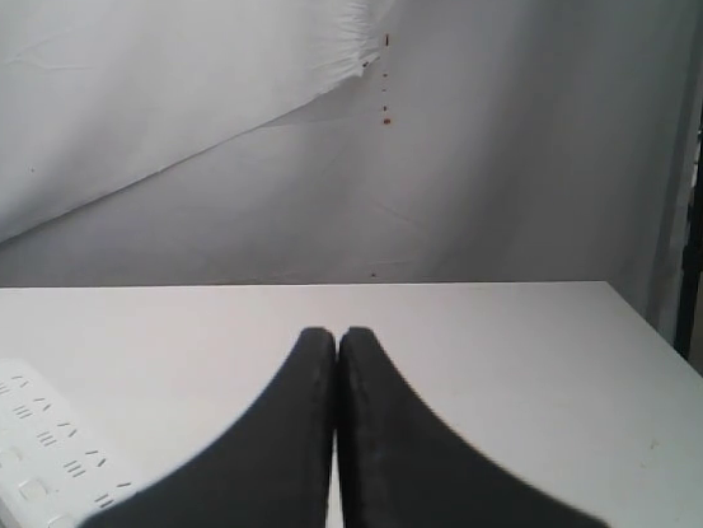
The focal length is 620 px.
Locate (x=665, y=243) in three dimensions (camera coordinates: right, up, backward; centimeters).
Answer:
(50.2, 3.4, -103.1)

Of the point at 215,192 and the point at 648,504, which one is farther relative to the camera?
the point at 215,192

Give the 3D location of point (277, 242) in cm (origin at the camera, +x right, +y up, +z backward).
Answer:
(-12.2, 3.6, -102.6)

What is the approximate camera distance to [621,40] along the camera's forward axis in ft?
3.04

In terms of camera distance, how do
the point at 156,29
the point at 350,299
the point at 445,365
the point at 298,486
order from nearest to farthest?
the point at 298,486 → the point at 445,365 → the point at 350,299 → the point at 156,29

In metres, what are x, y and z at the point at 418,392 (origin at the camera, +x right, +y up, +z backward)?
(0.056, -0.107, -0.532)

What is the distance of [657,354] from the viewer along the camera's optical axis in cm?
60.7

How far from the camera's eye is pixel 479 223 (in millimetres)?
1032

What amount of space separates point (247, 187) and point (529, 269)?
18.98 inches

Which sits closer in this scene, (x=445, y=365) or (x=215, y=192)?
(x=445, y=365)

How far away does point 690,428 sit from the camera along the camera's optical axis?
1.655 ft

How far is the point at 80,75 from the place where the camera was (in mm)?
899

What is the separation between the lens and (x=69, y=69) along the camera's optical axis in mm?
894

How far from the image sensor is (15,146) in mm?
929

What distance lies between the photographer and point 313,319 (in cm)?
64.4

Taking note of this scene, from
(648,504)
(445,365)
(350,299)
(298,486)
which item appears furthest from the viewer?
(350,299)

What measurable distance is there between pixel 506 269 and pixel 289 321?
52.5 centimetres

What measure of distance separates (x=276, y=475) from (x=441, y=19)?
3.156 feet

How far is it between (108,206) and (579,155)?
2.443 ft

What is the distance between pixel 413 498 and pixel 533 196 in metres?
1.00

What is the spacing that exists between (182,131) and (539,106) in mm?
551

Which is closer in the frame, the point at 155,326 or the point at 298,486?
the point at 298,486

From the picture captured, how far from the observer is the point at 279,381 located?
0.09 m
